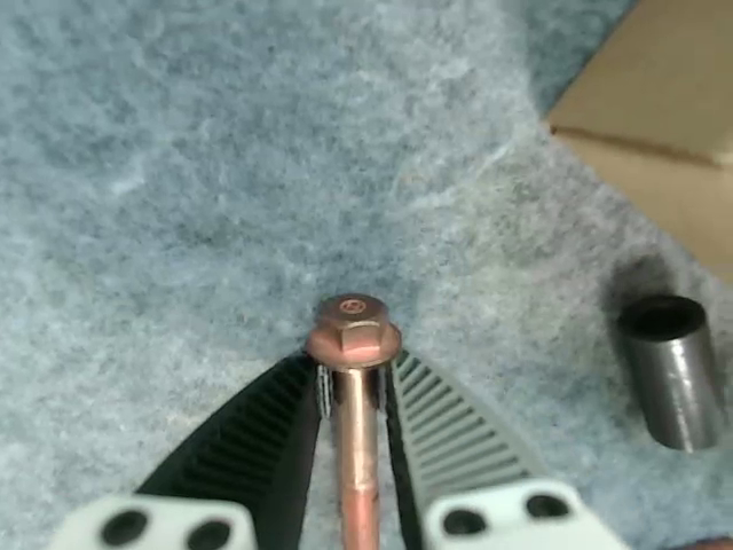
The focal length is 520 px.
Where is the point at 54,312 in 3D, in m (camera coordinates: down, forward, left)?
(0.008, 0.116, 0.069)

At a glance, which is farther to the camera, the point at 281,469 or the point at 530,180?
the point at 530,180

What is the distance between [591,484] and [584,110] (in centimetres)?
9.9

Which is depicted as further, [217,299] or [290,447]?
[217,299]

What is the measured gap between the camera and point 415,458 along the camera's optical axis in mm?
88

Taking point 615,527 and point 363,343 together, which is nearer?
point 363,343

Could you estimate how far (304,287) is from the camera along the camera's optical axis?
0.117 m

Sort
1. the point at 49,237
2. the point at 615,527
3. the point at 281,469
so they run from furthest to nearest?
1. the point at 615,527
2. the point at 49,237
3. the point at 281,469

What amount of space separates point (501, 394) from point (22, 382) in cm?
11.5

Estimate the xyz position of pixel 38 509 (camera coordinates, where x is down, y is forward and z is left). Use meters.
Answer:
(0.061, 0.134, 0.085)

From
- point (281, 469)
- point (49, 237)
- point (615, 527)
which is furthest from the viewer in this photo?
point (615, 527)

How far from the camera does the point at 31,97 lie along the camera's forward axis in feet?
0.330

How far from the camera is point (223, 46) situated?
99mm

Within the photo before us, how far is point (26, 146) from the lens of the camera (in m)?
0.103

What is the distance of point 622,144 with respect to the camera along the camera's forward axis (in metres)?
0.089

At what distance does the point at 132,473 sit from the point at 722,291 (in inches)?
5.95

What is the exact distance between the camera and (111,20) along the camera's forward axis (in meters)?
0.097

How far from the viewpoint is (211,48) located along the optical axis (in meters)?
0.099

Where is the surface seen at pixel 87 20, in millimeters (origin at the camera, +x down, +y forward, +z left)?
(-47, 96, 52)

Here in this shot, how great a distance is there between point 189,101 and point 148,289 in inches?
1.64

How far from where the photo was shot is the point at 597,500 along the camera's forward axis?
0.143 m

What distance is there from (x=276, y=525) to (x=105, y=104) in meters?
0.084

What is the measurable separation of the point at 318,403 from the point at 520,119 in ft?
0.244
